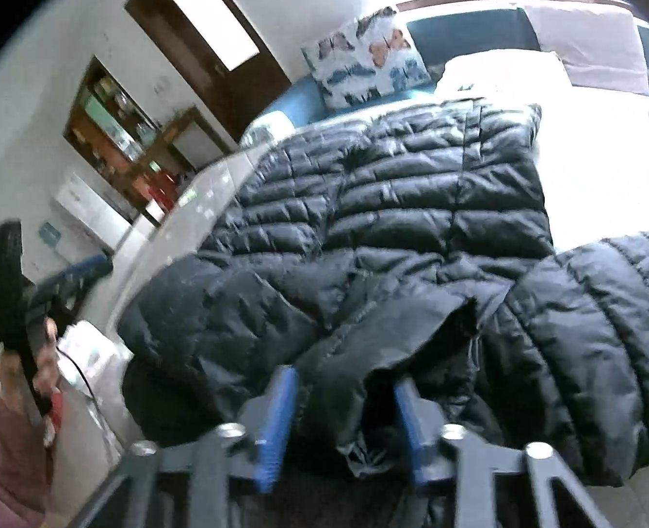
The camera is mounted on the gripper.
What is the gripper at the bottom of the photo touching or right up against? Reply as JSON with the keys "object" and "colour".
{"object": "puffer jacket", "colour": "black"}
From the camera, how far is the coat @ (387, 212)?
Approx. 0.248 meters.
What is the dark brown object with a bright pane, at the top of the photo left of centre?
It is a brown door with a bright glass pane.
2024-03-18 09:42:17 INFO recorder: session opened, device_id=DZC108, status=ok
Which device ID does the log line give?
The device ID in the log line is DZC108.
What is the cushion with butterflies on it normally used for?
Resting or leaning on
